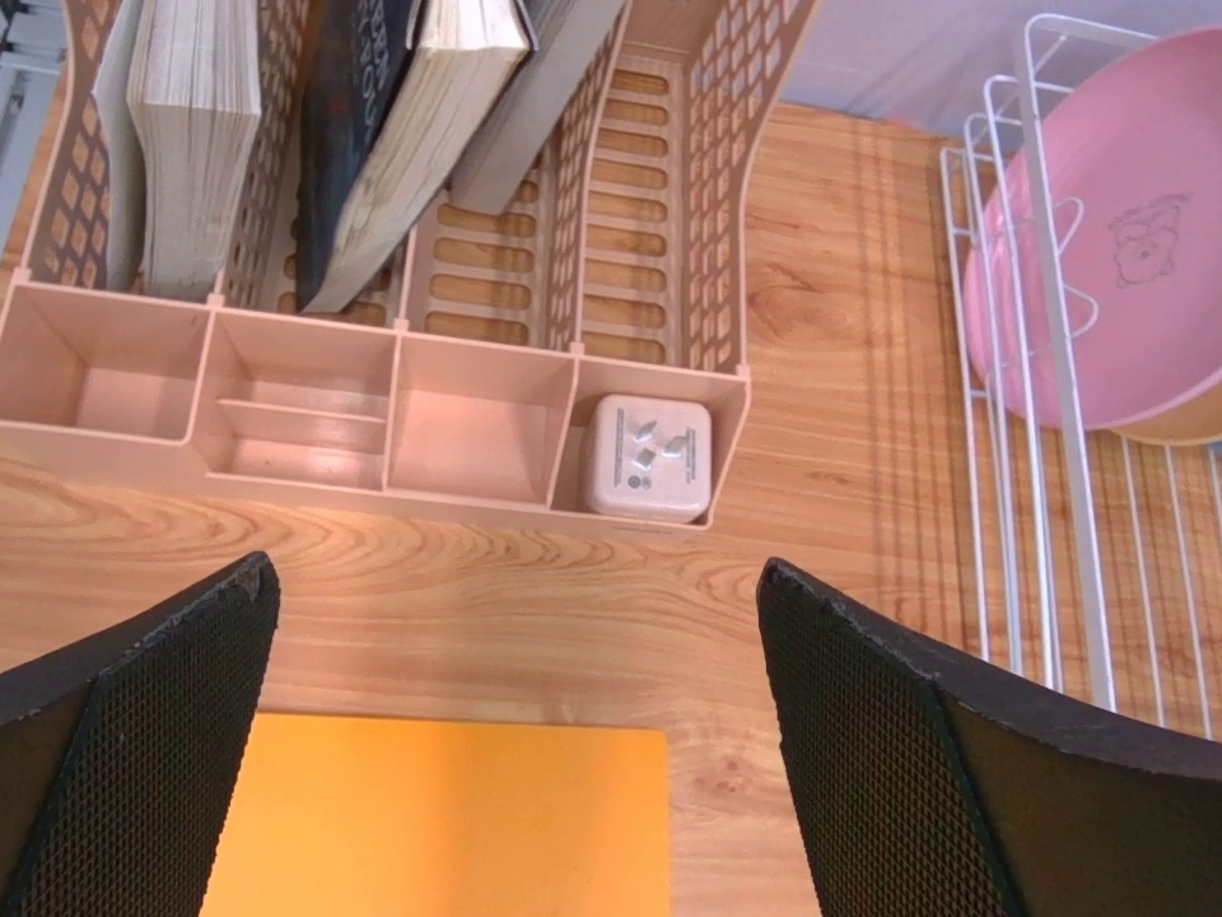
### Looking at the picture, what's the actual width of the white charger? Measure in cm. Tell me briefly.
The white charger: about 6.0 centimeters.

